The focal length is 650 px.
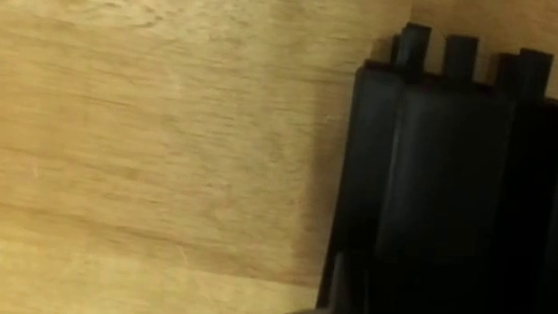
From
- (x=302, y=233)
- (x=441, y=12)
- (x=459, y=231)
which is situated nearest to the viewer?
(x=459, y=231)

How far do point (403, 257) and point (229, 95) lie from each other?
96mm

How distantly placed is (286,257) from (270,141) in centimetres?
4.1

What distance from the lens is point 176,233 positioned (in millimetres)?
233

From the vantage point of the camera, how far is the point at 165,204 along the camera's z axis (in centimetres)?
23.1

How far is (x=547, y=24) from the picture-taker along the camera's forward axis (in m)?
0.20

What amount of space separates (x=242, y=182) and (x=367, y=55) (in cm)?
6.0

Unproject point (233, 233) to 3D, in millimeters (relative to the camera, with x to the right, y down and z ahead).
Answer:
(-15, 27, 231)

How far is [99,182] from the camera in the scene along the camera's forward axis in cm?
23.2

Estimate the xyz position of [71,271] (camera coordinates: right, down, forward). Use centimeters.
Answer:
(-7.1, 4.0, 24.0)

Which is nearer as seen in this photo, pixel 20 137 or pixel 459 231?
pixel 459 231

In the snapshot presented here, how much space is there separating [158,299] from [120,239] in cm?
2.5

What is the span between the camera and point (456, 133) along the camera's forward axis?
0.472 ft

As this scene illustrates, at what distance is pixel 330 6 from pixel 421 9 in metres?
0.03

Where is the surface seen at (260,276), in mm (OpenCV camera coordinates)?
(-6, 42, 233)

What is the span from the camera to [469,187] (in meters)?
0.14

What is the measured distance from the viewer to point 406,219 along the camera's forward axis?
5.79 inches

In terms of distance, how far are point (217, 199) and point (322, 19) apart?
70 millimetres

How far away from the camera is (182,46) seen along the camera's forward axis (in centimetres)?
21.9

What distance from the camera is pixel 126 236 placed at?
0.772ft

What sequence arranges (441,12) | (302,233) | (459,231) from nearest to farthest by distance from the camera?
(459,231)
(441,12)
(302,233)

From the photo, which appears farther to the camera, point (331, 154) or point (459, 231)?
point (331, 154)
